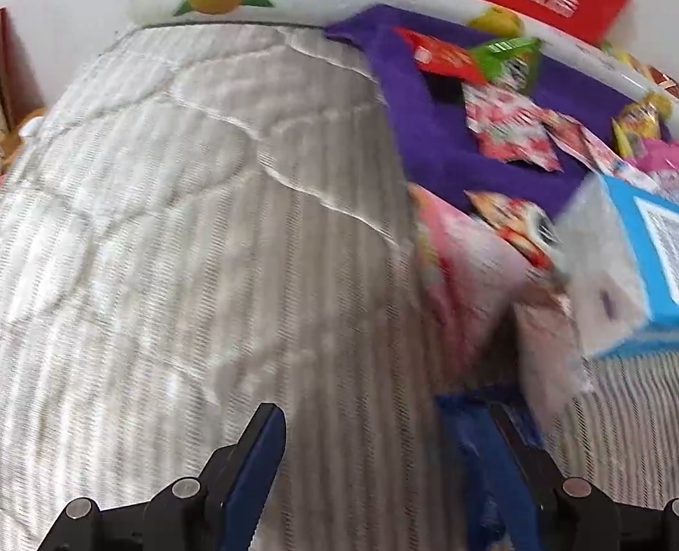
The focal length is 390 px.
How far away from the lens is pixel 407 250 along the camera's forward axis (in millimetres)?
193

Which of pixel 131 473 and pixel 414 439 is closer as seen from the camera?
pixel 131 473

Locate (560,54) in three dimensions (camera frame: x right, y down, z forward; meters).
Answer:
(0.212, -0.232, 0.301)

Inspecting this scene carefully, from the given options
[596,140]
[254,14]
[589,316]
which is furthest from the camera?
[254,14]

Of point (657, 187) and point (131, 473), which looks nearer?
point (131, 473)

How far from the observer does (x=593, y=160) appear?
0.25 meters

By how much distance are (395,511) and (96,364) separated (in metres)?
0.14

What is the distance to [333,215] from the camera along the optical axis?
7.72 inches

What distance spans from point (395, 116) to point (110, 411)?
0.19 metres

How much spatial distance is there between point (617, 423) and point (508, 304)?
115 millimetres

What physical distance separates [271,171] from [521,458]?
18.1 centimetres

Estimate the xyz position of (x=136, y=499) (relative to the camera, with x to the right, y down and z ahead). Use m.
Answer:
(-0.079, 0.080, 0.114)

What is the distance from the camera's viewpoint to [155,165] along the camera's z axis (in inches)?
7.73

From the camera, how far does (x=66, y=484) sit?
0.11 metres

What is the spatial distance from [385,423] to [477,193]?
0.12 m

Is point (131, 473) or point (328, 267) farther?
point (328, 267)

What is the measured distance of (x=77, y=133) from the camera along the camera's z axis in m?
0.20

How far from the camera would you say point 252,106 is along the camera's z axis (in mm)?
233

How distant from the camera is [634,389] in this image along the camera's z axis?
172 mm

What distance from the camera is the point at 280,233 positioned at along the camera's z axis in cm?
18.6

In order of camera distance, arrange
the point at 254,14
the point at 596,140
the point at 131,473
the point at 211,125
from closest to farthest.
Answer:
the point at 131,473 → the point at 211,125 → the point at 596,140 → the point at 254,14

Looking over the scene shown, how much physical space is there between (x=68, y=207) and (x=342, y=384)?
173 millimetres

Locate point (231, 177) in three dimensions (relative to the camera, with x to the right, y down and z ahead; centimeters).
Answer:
(-5.8, -5.2, 19.9)
